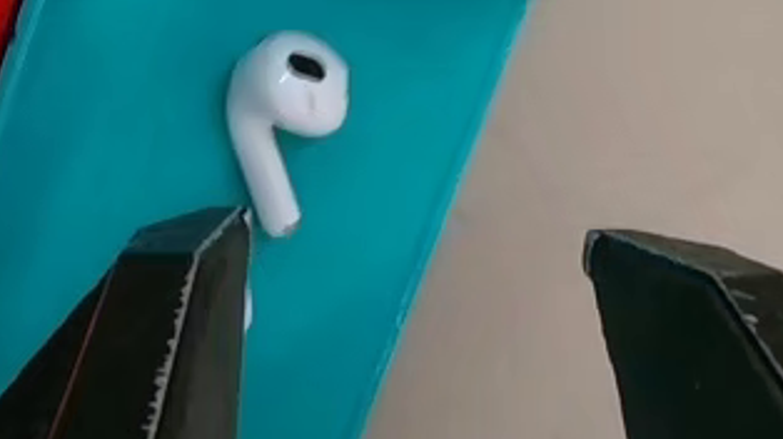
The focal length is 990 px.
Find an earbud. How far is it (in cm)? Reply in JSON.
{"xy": [285, 108], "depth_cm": 14.3}
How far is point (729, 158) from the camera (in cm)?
17.5
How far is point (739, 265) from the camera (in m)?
0.084
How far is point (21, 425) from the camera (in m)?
0.066
